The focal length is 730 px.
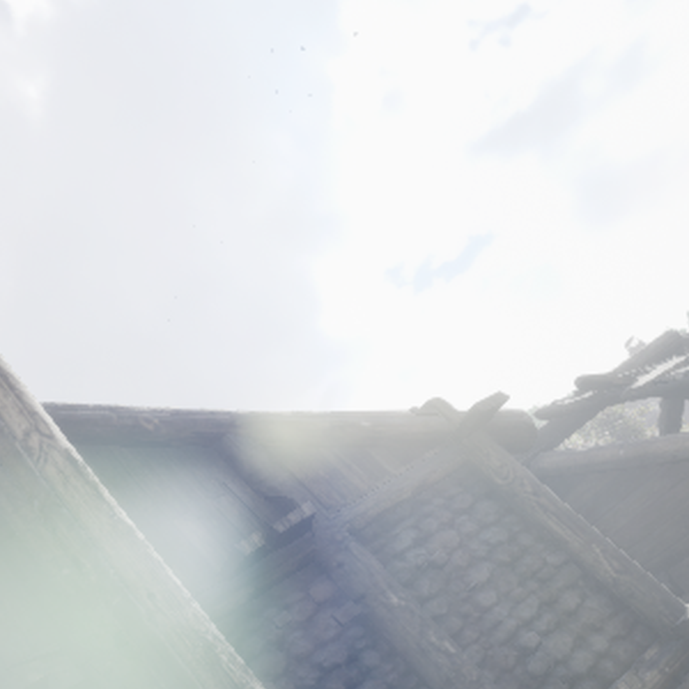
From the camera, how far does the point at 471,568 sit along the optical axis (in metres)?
7.34

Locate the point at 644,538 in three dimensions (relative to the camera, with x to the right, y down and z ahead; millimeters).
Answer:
(4424, 3017, 11386)

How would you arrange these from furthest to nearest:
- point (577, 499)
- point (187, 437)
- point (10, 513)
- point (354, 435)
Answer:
point (577, 499), point (354, 435), point (187, 437), point (10, 513)

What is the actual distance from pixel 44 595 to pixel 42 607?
100 millimetres

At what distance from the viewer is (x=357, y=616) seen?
6542 mm

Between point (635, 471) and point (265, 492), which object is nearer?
point (265, 492)

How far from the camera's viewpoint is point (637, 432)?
29.4 meters

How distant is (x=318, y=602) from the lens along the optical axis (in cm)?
650

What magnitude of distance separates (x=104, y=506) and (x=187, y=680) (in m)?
1.12

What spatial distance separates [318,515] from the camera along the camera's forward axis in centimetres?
706

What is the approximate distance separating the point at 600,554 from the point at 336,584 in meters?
2.92

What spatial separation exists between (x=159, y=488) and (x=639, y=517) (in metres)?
7.69

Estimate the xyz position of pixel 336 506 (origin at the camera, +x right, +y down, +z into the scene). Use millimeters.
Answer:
(-100, 1671, 7286)

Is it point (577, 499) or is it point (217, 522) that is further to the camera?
point (577, 499)

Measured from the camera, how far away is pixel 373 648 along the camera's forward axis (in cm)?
635

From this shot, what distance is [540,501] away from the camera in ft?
26.6

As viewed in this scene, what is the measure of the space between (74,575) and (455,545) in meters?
3.82

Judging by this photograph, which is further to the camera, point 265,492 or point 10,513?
point 265,492

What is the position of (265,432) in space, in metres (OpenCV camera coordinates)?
(-0.86, 0.98, 7.65)

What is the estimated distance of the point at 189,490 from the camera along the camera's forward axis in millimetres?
6970

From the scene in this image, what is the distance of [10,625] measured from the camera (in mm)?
5392

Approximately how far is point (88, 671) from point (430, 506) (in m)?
3.93

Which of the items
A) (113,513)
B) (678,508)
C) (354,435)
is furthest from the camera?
(678,508)
